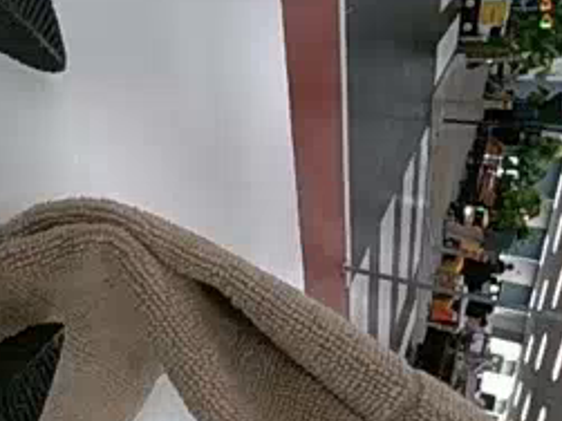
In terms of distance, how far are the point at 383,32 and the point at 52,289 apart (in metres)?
3.87

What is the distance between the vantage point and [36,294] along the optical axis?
21.1cm

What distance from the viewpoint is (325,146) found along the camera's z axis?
9.816ft

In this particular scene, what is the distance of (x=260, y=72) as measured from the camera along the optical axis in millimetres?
381

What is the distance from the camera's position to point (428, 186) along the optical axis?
21.616ft

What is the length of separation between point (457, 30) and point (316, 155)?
5.58 m

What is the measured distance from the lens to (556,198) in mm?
10389

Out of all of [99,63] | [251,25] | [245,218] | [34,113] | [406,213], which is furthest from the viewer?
[406,213]

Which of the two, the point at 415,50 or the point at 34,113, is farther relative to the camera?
the point at 415,50

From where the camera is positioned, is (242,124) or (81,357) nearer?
(81,357)

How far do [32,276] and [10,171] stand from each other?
0.05 m

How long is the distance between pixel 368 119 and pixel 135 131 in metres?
3.57

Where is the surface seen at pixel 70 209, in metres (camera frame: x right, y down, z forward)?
(-0.089, -0.001, 0.201)

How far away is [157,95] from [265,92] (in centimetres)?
13.5

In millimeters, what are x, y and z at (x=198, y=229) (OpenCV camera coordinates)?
(-58, 13, 337)

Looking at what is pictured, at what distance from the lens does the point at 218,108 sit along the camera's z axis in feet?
1.10

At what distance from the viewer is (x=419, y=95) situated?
5.32 m

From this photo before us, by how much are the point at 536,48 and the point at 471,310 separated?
4.67 metres

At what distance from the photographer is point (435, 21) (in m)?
5.60

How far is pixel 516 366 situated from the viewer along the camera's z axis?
361.53 inches

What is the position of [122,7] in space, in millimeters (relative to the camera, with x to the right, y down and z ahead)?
(-81, -103, 239)

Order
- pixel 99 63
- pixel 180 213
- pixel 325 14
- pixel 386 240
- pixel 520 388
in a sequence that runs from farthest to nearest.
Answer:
pixel 520 388, pixel 386 240, pixel 325 14, pixel 180 213, pixel 99 63
